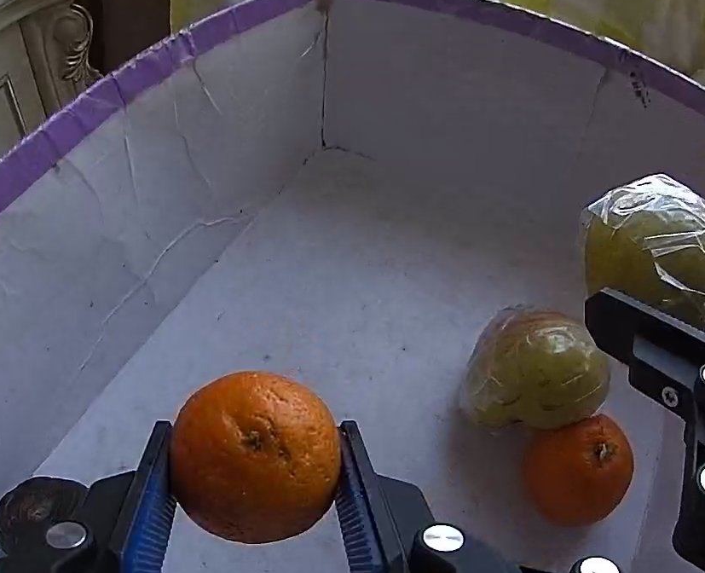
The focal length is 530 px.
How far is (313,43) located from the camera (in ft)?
0.850

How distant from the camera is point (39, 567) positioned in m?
0.058

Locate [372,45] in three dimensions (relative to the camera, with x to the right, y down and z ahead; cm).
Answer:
(1.5, -13.1, 26.7)

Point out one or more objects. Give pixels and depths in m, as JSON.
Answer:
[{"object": "box", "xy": [85, 222], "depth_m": 0.168}, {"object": "orange", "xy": [256, 456], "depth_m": 0.092}]

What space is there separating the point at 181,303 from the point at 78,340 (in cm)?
6.1

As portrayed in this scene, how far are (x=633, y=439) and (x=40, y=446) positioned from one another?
10.17 inches

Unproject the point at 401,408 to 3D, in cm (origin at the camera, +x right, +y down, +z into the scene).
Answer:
(2.1, 5.0, 21.5)

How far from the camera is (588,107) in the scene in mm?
246

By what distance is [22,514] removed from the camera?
5.62 inches

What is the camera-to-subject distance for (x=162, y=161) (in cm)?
20.0

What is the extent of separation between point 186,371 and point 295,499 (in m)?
0.138

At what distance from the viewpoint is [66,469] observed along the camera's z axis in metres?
0.179

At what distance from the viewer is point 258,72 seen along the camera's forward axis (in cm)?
23.3

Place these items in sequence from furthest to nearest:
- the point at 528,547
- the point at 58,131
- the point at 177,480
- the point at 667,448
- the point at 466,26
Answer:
the point at 466,26 → the point at 667,448 → the point at 528,547 → the point at 58,131 → the point at 177,480

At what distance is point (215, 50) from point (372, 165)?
13.9 cm

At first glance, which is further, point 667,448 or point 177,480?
point 667,448

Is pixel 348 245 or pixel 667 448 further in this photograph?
pixel 348 245

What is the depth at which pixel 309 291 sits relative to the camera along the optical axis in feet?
0.825
